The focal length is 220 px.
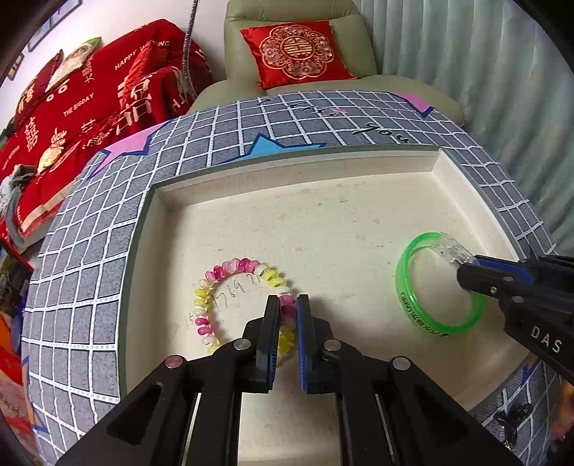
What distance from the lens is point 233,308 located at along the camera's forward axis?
0.134m

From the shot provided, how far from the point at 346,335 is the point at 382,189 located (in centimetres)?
13.6

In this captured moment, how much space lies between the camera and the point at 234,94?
1.791ft

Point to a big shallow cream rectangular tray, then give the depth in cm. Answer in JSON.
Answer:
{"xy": [323, 215], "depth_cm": 17.3}

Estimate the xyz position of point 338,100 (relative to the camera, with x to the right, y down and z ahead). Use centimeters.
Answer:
(8.7, -26.0, 32.8)

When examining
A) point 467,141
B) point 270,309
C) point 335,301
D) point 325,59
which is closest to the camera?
point 270,309

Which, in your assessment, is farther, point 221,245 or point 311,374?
point 221,245

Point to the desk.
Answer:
(90, 272)

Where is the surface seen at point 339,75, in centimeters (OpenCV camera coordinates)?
(21.3, -71.8, 71.8)

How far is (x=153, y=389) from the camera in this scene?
0.048m

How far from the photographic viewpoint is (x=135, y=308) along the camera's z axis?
0.112m

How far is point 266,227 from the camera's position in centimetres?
16.8

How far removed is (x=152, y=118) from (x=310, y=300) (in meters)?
0.846

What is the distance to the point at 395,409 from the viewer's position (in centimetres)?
4.7

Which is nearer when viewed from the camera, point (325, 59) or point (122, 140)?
point (122, 140)

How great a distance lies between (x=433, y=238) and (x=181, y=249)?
0.194 m

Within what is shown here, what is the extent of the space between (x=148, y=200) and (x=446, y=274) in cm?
24.5

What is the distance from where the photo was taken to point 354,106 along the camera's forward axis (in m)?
0.312

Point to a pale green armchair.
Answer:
(298, 14)

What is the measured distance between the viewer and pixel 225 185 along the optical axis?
0.181 metres

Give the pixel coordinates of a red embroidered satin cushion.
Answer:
(296, 52)
